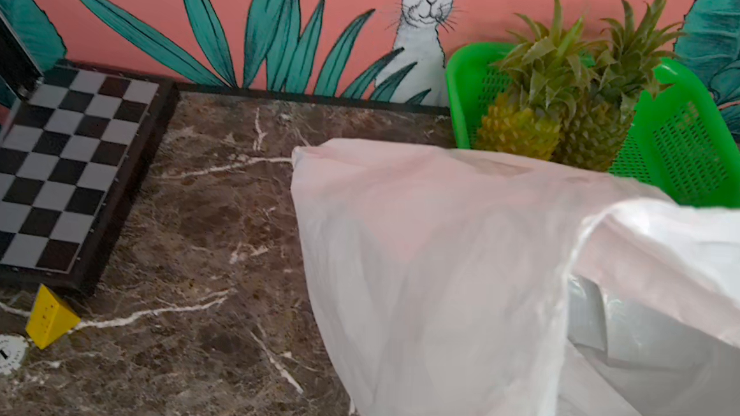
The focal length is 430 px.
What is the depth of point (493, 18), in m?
0.569
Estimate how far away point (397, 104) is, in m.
0.674
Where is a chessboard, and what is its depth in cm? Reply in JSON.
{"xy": [36, 224], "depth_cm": 44.7}
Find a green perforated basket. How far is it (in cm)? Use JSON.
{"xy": [677, 153], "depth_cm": 61.4}
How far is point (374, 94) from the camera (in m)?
0.657
